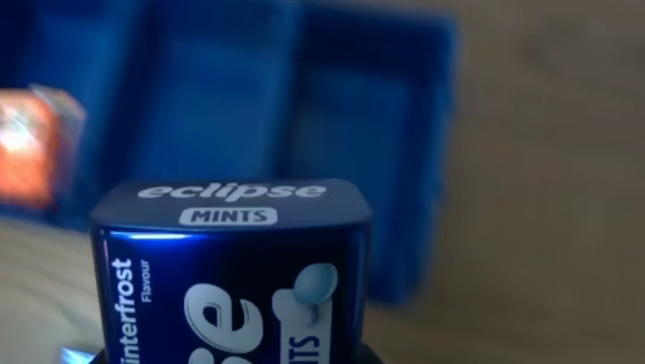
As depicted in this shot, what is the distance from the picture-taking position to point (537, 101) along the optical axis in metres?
0.389

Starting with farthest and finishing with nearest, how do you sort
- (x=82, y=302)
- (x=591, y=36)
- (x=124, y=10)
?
(x=591, y=36)
(x=82, y=302)
(x=124, y=10)

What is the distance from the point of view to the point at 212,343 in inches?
2.43

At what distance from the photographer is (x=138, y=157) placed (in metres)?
0.341

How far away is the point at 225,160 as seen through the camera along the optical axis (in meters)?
0.348

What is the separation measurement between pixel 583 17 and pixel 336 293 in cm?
42.0

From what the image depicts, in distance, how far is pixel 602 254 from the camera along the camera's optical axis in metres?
0.368

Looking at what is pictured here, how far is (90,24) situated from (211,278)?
35.9 centimetres

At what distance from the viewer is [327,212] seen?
0.062 metres

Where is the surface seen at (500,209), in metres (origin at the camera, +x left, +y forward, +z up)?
(-0.120, 0.367, -0.019)

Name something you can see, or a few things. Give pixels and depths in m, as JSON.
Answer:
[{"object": "orange candy", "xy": [23, 146], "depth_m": 0.290}, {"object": "dark blue mint tin", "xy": [226, 324], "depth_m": 0.061}, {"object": "tray", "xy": [384, 138], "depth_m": 0.362}]

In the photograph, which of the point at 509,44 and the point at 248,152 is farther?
the point at 509,44

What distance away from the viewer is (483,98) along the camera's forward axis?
1.264ft

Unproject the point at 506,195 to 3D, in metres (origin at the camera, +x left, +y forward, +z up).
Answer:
(-0.125, 0.370, -0.010)

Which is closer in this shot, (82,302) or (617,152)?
(82,302)

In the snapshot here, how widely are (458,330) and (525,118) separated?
15.9cm

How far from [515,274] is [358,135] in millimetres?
141

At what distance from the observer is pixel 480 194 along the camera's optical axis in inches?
14.48
